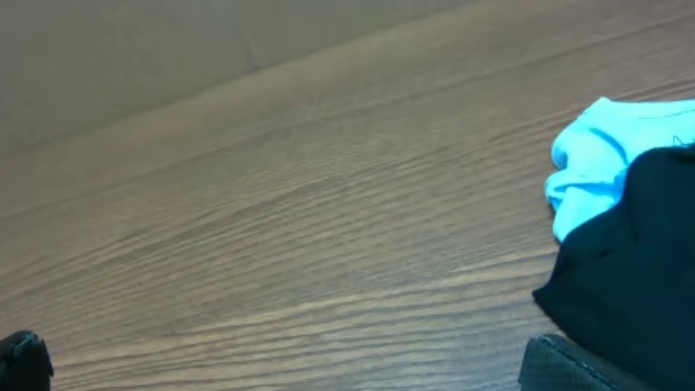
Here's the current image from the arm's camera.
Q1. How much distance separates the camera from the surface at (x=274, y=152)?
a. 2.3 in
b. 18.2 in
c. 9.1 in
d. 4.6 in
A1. b.

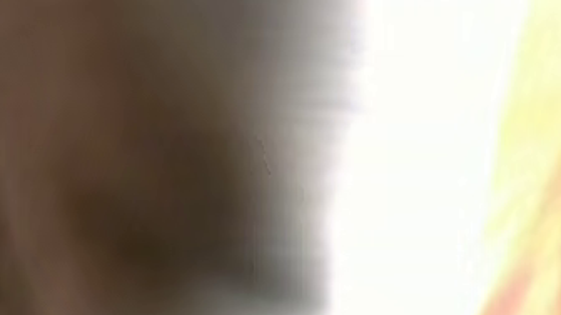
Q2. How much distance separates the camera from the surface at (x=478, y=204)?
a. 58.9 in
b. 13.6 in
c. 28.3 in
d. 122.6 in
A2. b.

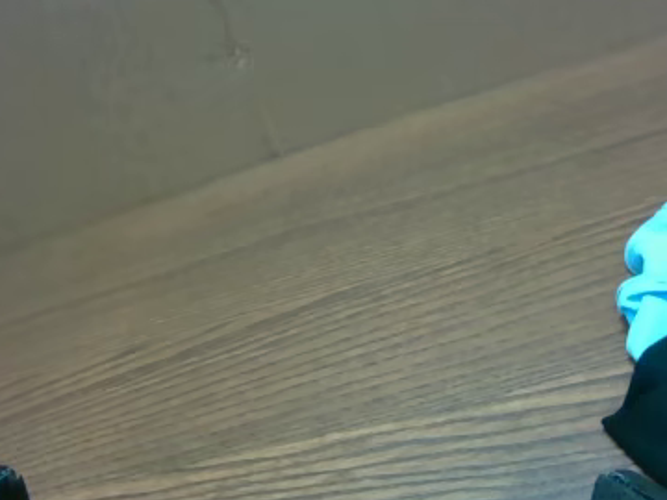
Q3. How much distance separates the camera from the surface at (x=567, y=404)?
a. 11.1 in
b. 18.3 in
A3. a.

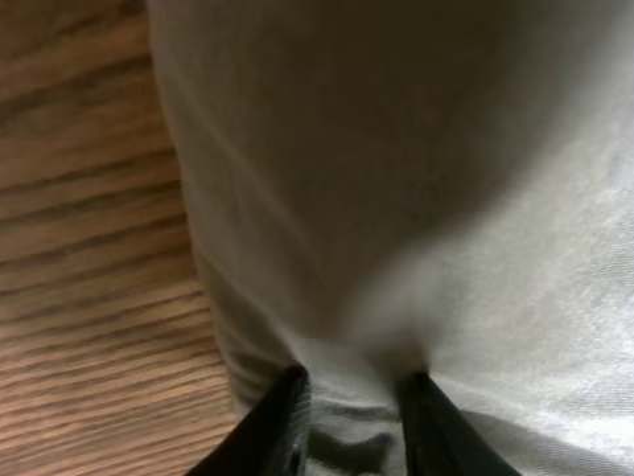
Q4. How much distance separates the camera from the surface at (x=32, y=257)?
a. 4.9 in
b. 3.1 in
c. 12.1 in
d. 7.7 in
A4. b.

